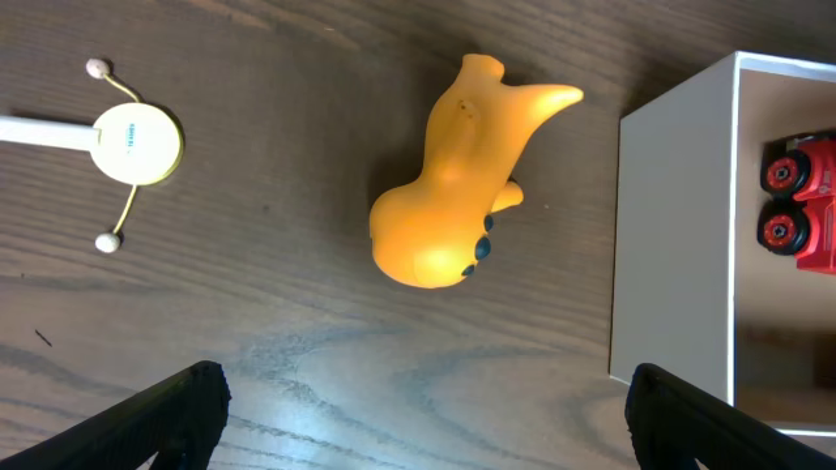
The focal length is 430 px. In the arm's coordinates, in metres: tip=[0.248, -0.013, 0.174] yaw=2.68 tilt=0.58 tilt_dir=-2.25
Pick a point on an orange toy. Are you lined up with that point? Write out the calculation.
Orange toy: pixel (431, 223)
Spot straight below the gripper: (379, 316)
Error right in the picture ≈ 0.022 m
Error up in the picture ≈ 0.054 m
Picture right, in the arm's axes = (cos(yaw), sin(yaw)) = (cos(2.68), sin(2.68)) = (-0.895, 0.445)
Picture up, in the arm's axes = (-sin(yaw), cos(yaw)) = (-0.445, -0.895)
Move = error right × picture right + error up × picture up = 0.022 × (-0.895, 0.445) + 0.054 × (-0.445, -0.895) = (-0.044, -0.039) m
Goal = tip + move = (0.248, -0.013) + (-0.044, -0.039) = (0.204, -0.052) m
Distance to move = √((-0.044)² + (-0.039)²) = 0.059 m
Lined up (within 0.02 m)? 0.059 ≥ 0.02, so no
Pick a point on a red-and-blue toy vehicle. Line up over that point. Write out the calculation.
Red-and-blue toy vehicle: pixel (800, 167)
Spot straight below the gripper: (379, 316)
Error right in the picture ≈ 0.284 m
Error up in the picture ≈ 0.105 m
Picture right, in the arm's axes = (cos(yaw), sin(yaw)) = (cos(2.68), sin(2.68)) = (-0.895, 0.445)
Picture up, in the arm's axes = (-sin(yaw), cos(yaw)) = (-0.445, -0.895)
Move = error right × picture right + error up × picture up = 0.284 × (-0.895, 0.445) + 0.105 × (-0.445, -0.895) = (-0.301, 0.032) m
Goal = tip + move = (0.248, -0.013) + (-0.301, 0.032) = (-0.053, 0.019) m
Distance to move = √((-0.301)² + 0.032²) = 0.303 m
Already lined up (within 0.02 m)? 0.303 ≥ 0.02, so no
